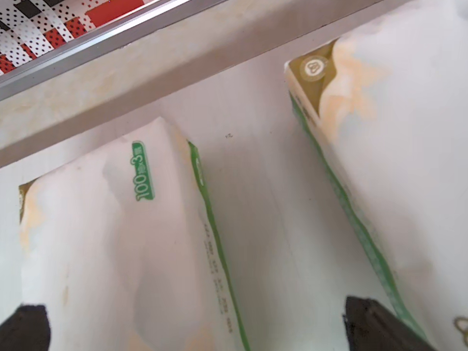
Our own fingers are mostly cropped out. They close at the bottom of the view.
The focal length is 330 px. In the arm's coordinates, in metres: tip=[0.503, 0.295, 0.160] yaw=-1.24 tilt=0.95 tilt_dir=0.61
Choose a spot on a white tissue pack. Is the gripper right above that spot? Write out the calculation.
White tissue pack: at (129, 260)
Spot straight below the gripper: (223, 324)
Error right in the image ≈ -0.034 m
Error up in the image ≈ 0.021 m
Image right, in the arm's axes = (cos(yaw), sin(yaw)) = (cos(-1.24), sin(-1.24)) = (0.325, -0.946)
Image up, in the arm's axes = (-sin(yaw), cos(yaw)) = (0.946, 0.325)
Move = error right * image right + error up * image up = -0.034 * (0.325, -0.946) + 0.021 * (0.946, 0.325) = (0.009, 0.039) m
New position = tip + move = (0.503, 0.295) + (0.009, 0.039) = (0.512, 0.334) m
Length of the move = sqrt(0.009^2 + 0.039^2) = 0.040 m
Lined up (within 0.02 m)? 0.040 >= 0.02, so no
